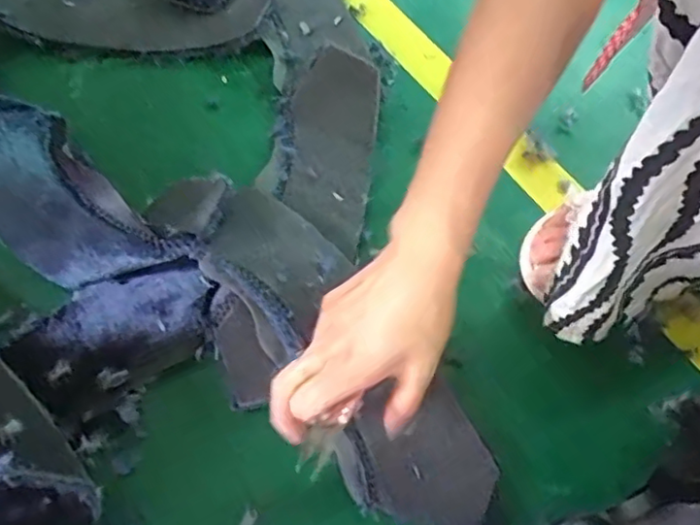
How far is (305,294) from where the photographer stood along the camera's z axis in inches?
18.14

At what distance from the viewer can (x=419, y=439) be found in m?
0.437

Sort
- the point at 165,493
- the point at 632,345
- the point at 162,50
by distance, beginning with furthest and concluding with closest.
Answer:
the point at 162,50, the point at 632,345, the point at 165,493

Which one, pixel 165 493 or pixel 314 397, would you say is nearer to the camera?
pixel 314 397

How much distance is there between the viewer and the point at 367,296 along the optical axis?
15.06 inches

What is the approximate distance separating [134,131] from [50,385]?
0.260m

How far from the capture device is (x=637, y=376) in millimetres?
486

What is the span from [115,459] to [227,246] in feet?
0.548

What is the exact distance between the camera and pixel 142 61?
590 mm

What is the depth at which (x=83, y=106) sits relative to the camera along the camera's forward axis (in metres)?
0.596

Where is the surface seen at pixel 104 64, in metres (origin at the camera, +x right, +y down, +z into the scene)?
(-0.231, -0.187, 0.591)

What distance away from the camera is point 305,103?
0.553m

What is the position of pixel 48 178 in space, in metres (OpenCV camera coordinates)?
(-0.232, -0.065, 0.488)

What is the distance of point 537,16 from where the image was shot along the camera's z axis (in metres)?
0.333

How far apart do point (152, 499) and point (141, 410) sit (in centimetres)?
6.0

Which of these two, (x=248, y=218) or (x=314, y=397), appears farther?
(x=248, y=218)

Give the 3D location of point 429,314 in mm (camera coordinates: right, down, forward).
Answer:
(48, 31, 369)

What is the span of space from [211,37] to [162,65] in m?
0.053

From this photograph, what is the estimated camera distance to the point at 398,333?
368 mm

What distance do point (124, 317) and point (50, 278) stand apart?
0.072 m

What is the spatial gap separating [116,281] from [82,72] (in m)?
0.232

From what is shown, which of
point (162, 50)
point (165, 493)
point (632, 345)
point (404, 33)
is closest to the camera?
point (165, 493)

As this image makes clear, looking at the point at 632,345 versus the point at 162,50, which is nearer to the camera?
the point at 632,345
